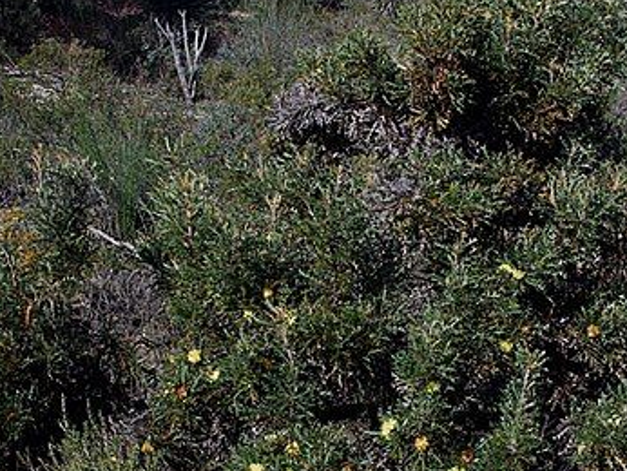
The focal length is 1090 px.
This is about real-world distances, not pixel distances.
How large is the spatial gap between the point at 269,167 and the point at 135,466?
1.07 meters

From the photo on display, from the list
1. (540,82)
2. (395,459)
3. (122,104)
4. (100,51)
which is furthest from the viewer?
(100,51)

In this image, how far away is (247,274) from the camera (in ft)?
11.1

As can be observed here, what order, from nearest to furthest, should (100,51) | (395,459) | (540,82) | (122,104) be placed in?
(395,459) < (540,82) < (122,104) < (100,51)

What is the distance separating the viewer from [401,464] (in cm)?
310

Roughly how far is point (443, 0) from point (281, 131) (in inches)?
29.8

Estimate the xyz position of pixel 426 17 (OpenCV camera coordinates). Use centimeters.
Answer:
(39, -74, 370)

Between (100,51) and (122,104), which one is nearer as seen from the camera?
(122,104)

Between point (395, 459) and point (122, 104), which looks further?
point (122, 104)

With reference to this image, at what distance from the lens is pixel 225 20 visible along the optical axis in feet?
35.8

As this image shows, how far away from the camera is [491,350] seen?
10.4 feet

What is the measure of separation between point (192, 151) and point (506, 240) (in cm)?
198

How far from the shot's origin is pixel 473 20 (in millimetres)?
3642

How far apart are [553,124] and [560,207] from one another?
0.40 metres

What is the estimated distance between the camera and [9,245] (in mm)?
4464

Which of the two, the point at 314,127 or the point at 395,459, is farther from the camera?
the point at 314,127

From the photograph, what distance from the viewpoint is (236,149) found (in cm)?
460

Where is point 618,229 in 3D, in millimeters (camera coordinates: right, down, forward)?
(977, -21, 3426)

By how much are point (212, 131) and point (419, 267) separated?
269 cm

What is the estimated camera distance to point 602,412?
308 cm

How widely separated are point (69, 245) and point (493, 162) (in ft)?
6.11

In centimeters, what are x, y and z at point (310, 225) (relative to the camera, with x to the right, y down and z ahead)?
(-1, -3, 340)

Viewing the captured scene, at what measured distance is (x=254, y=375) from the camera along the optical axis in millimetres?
3217
